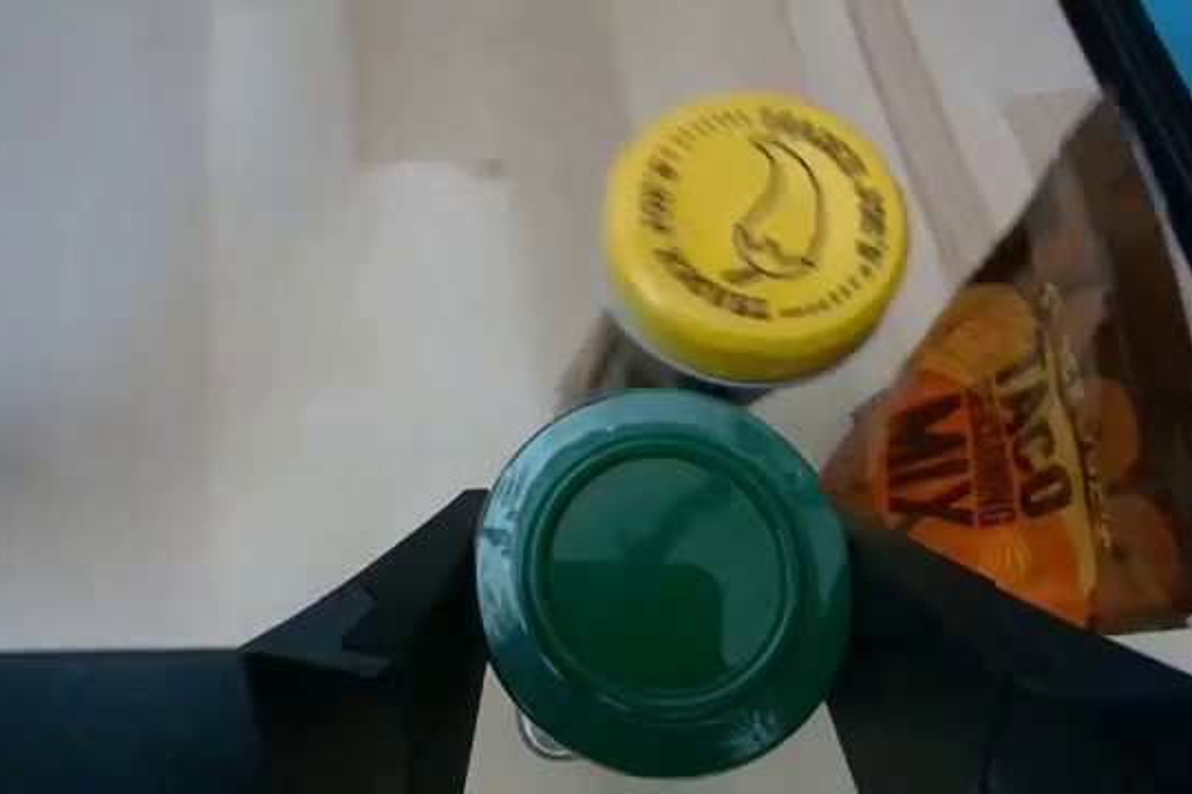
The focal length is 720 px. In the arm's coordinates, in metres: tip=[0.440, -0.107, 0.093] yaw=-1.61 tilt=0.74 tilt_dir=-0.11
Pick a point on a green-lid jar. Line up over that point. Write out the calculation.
Green-lid jar: pixel (663, 578)
Where the gripper would land: (626, 528)
Error right in the image ≈ 0.000 m
Error up in the image ≈ -0.012 m
Image right, in the arm's axes = (cos(yaw), sin(yaw)) = (cos(-1.61), sin(-1.61)) = (-0.039, -0.999)
Image up, in the arm's axes = (-sin(yaw), cos(yaw)) = (0.999, -0.039)
Move = error right × image right + error up × image up = 0.000 × (-0.039, -0.999) + (-0.012) × (0.999, -0.039) = (-0.012, 0.000) m
New position = tip + move = (0.440, -0.107) + (-0.012, 0.000) = (0.428, -0.107) m
Length of the move = √((-0.012)² + 0.000²) = 0.012 m
Already lined up (within 0.02 m)? 0.012 < 0.02, so yes
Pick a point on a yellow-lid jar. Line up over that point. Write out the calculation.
Yellow-lid jar: pixel (753, 232)
Where the gripper would land: (626, 528)
Error right in the image ≈ 0.019 m
Error up in the image ≈ 0.042 m
Image right, in the arm's axes = (cos(yaw), sin(yaw)) = (cos(-1.61), sin(-1.61)) = (-0.039, -0.999)
Image up, in the arm's axes = (-sin(yaw), cos(yaw)) = (0.999, -0.039)
Move = error right × image right + error up × image up = 0.019 × (-0.039, -0.999) + 0.042 × (0.999, -0.039) = (0.041, -0.021) m
New position = tip + move = (0.440, -0.107) + (0.041, -0.021) = (0.481, -0.128) m
Length of the move = √(0.041² + (-0.021)²) = 0.046 m
Already lined up (within 0.02 m)? 0.046 ≥ 0.02, so no
